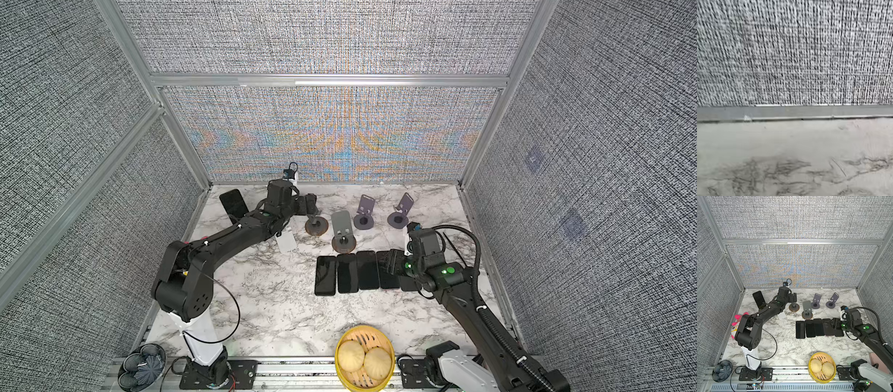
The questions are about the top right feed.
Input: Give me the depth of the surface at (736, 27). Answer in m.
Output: 0.351
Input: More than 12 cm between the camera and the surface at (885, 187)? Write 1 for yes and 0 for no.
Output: 1
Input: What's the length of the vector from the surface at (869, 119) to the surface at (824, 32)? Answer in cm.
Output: 11.7
